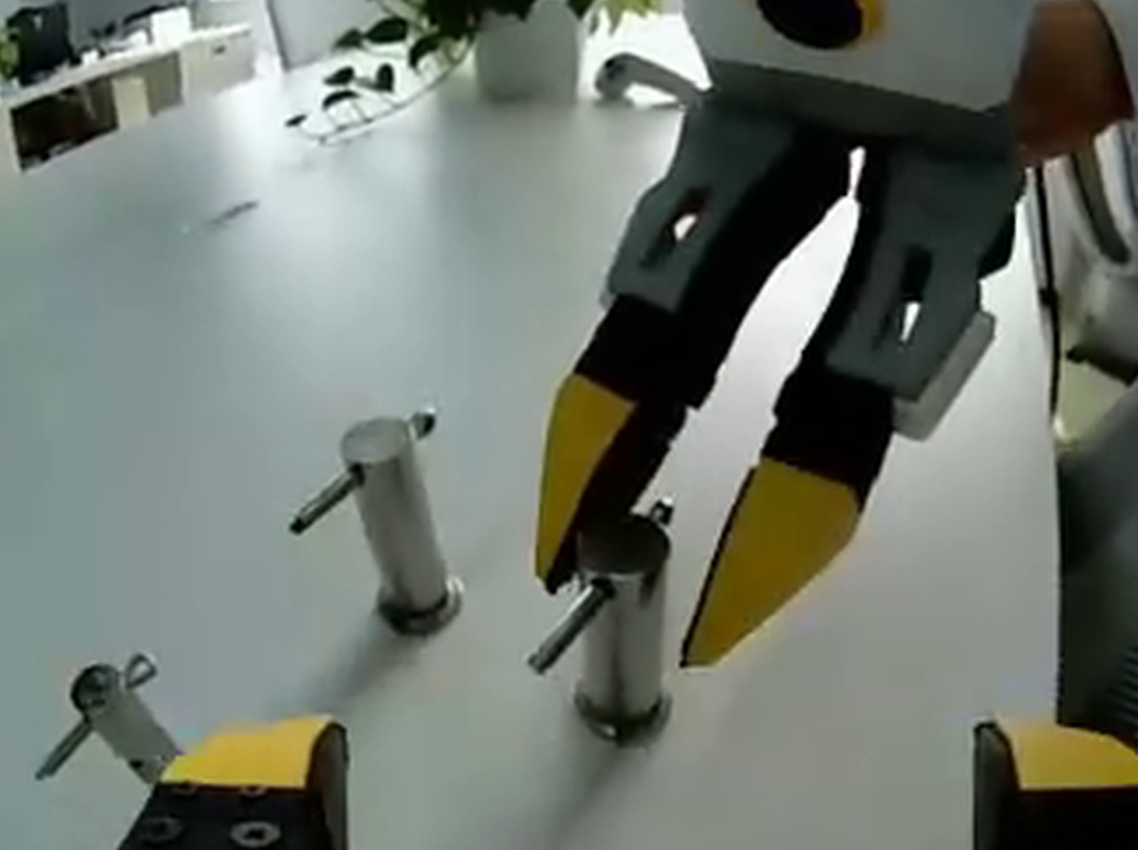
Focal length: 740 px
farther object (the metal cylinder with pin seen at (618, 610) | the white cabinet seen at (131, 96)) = The white cabinet
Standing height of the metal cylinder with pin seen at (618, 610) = 66 millimeters
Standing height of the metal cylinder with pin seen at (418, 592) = 64 millimeters
